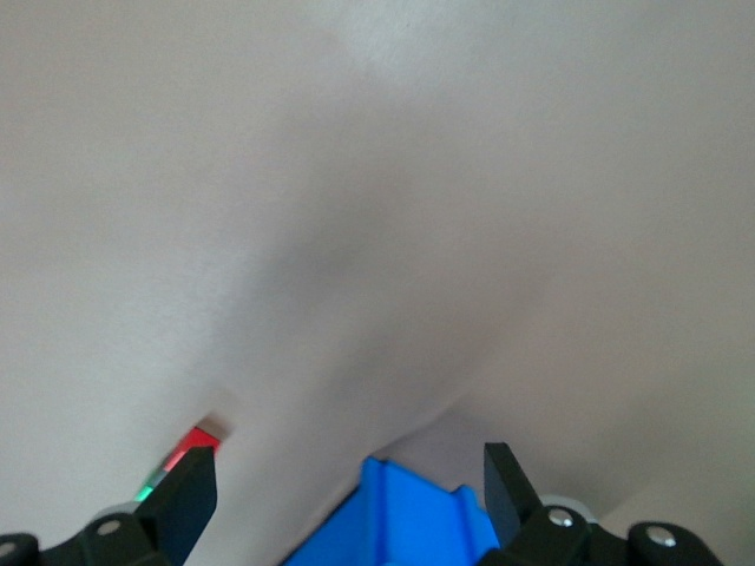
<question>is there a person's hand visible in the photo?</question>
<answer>no, there's no hand in view.</answer>
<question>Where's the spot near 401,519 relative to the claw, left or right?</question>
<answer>right</answer>
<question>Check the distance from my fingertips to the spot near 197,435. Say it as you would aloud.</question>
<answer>thirty-eight centimetres</answer>
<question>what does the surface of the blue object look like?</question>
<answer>smooth with raised ridges</answer>
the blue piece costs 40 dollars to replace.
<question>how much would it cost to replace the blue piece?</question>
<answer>it would cost 40 dollars.</answer>
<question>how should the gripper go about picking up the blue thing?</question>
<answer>close gently on its sides</answer>
